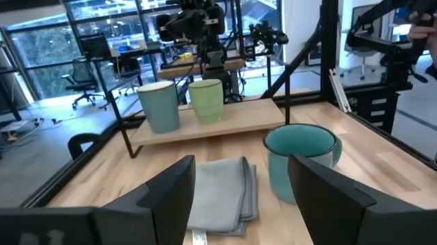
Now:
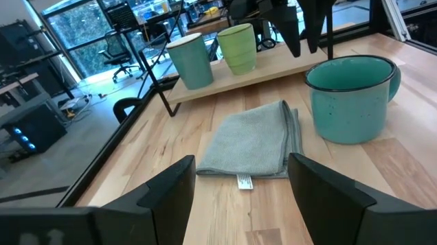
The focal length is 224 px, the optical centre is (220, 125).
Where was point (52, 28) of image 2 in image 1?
[13, 44]
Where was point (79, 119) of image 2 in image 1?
[22, 143]
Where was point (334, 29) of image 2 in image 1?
[291, 93]
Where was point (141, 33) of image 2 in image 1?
[112, 64]
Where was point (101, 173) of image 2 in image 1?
hidden
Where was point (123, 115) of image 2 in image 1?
[78, 151]
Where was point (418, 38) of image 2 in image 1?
[356, 111]
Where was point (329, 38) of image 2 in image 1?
[287, 100]
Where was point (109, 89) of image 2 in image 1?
[66, 115]
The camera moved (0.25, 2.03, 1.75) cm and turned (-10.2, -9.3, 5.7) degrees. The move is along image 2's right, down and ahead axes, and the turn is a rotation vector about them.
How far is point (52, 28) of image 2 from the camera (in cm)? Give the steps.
Same point in image 1: (13, 44)
Lens distortion: small
With the camera's turn undone = (13, 44) rotated by (10.2, 9.3, -5.7) degrees = (53, 28)
Shift in x = 53 - 52 = 1 px, too small to triangulate
Depth ≈ 433.7 cm
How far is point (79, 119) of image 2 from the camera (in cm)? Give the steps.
Same point in image 1: (22, 143)
Lens distortion: small
With the camera's turn undone = (22, 143) rotated by (10.2, 9.3, -5.7) degrees = (80, 119)
Shift in x = 80 - 79 = 1 px, too small to triangulate
Depth ≈ 357.0 cm
